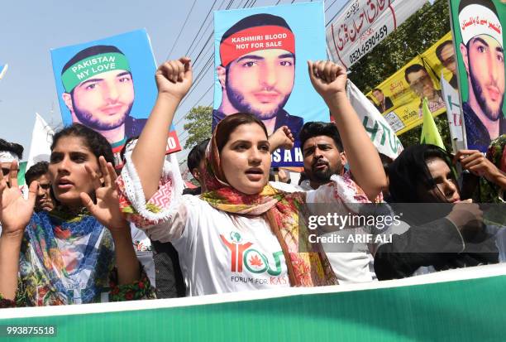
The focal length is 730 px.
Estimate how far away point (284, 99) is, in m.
4.713
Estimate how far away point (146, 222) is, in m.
2.014
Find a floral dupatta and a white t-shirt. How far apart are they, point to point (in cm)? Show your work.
Floral dupatta: at (276, 218), depth ≈ 222.0 cm
White t-shirt: at (217, 234), depth ≈ 217.9 cm
Offset in the image plane ≈ 18.5 cm
Depth offset = 222.0 − 217.9 = 4.1 cm
Straight-line distance = √(offset in the image plane² + depth offset²) = √(18.5² + 4.1²) = 18.9 cm
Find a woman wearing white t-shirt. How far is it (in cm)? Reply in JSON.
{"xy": [239, 195], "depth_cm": 225.5}
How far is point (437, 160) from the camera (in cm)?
254.3
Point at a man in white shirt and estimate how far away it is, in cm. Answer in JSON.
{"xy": [319, 175], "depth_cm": 335.6}
